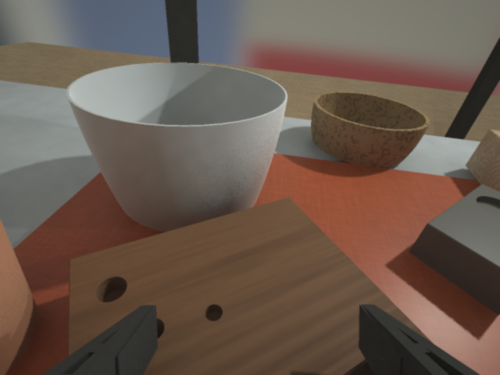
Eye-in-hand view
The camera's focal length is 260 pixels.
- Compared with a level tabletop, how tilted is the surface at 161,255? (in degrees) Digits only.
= 0
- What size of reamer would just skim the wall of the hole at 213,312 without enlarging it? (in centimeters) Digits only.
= 0.7
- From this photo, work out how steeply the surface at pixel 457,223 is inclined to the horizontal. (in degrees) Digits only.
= 0
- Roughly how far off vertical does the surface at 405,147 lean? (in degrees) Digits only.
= 7
